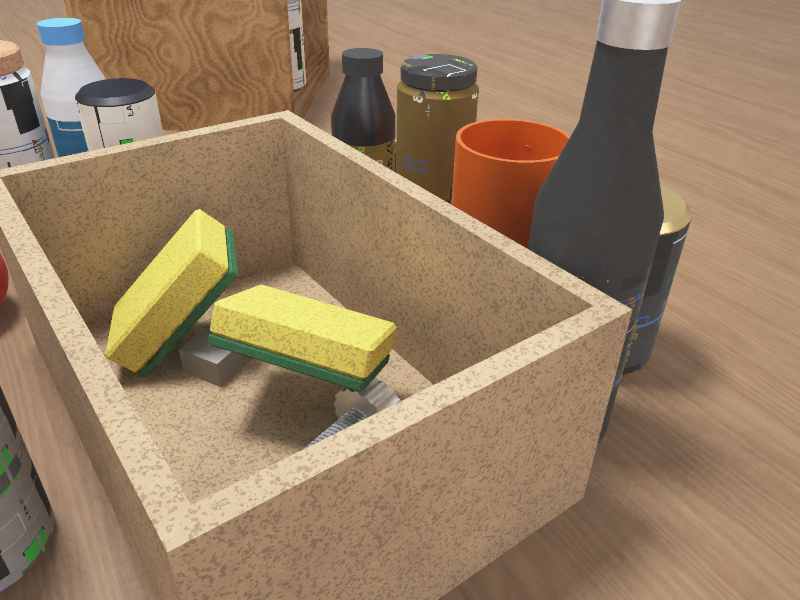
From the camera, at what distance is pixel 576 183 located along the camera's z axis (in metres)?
0.298

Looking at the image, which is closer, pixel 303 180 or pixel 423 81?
pixel 303 180

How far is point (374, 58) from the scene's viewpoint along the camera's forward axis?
480 mm

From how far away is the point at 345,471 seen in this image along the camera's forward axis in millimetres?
214

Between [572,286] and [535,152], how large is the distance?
23.2 cm

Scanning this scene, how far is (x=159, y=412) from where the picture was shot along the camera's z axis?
0.392m

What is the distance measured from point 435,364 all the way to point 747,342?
0.738 ft

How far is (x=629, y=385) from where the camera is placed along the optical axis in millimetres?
423

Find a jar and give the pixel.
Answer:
(433,118)

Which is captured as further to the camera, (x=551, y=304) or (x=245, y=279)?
(x=245, y=279)

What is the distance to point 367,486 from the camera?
0.226 meters

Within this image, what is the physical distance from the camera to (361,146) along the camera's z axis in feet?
1.652

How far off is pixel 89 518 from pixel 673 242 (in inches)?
13.39

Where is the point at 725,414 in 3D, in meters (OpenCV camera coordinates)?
(0.195, 0.069, 0.403)

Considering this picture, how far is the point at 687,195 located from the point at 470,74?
25.2 centimetres

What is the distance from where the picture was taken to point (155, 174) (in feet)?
1.417

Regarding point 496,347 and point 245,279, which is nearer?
point 496,347

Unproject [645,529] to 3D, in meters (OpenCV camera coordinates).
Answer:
(0.122, 0.114, 0.335)
